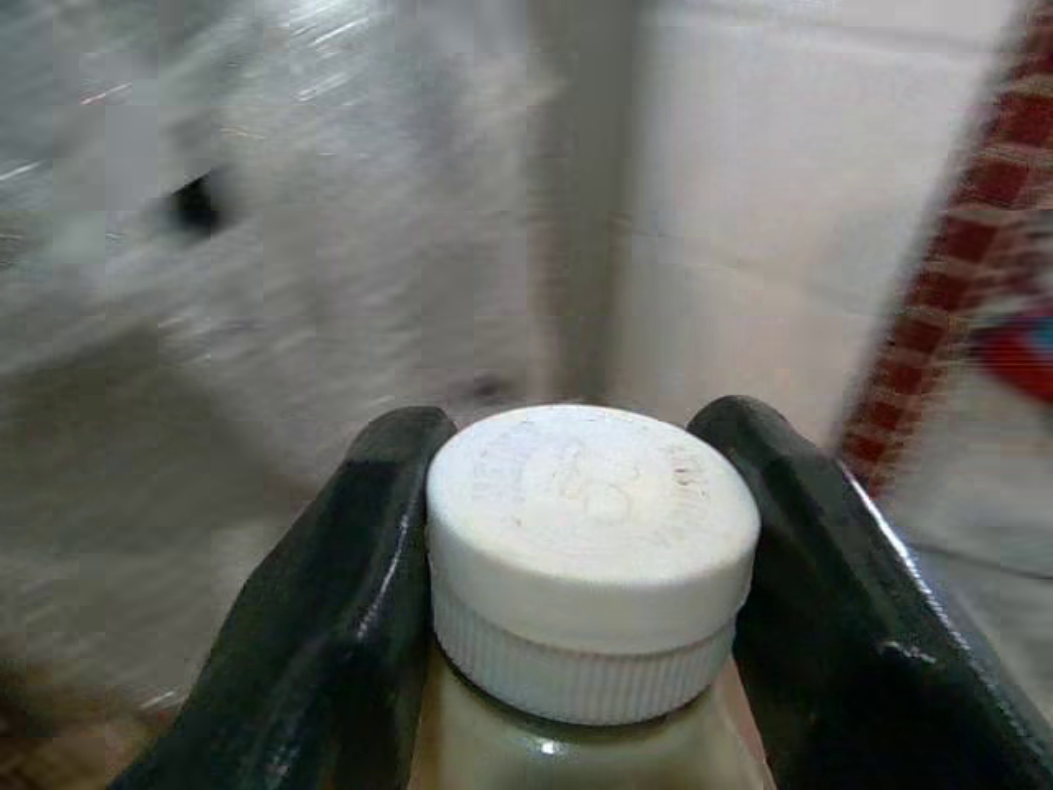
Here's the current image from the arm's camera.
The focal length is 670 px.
Does the white ribbed cap at (594, 530) have a width larger than 6 centimetres? (yes/no)
Answer:
no
What is the distance between the camera and the white ribbed cap at (594, 530)? [cm] No need to be exact.
Answer:
6 centimetres
